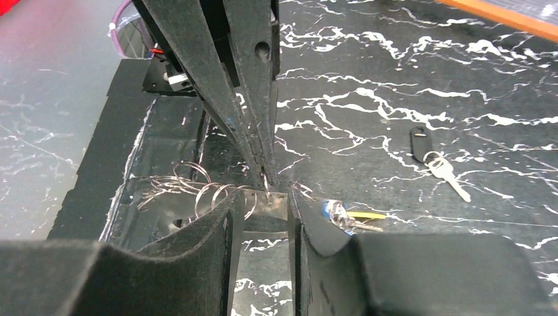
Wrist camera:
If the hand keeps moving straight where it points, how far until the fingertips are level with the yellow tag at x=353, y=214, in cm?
Approx. 5.7 centimetres.

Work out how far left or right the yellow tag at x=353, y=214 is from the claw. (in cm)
Close to 8.2 centimetres right.

